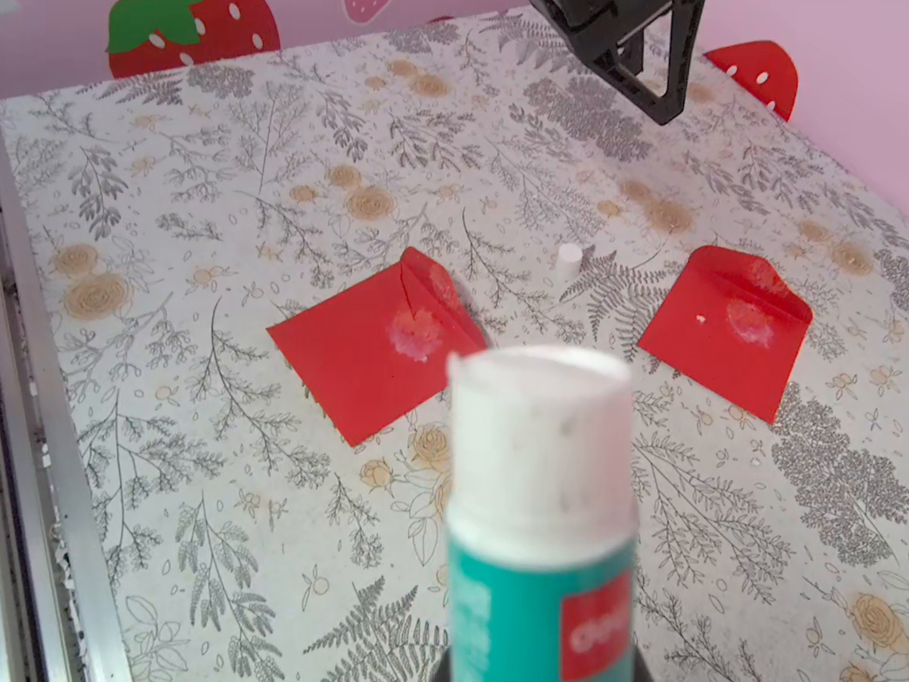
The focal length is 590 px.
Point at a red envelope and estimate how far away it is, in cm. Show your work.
Pixel: (730, 324)
Opposite edges: (673, 286), (795, 359)
Apparent span = √((795 − 673)² + (359 − 286)²) = 142 px
Actual span ≈ 10.4 cm
Distance from the camera = focal length × actual span ÷ apparent span = 590 × 10.4 ÷ 142 = 43.2 cm
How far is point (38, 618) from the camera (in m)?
0.284
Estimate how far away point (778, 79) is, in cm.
64.0
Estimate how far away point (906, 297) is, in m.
0.500
